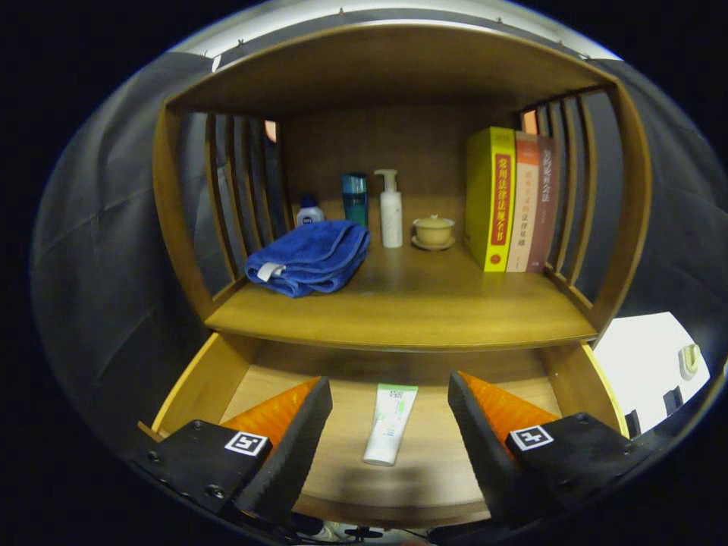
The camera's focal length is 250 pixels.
the spot at (459,146) depth value (inches): 18.1
the spot at (497,426) depth value (inches): 2.8
the spot at (417,109) depth value (inches): 17.3
the spot at (459,198) depth value (inches): 20.4
the spot at (449,183) depth value (inches): 20.0
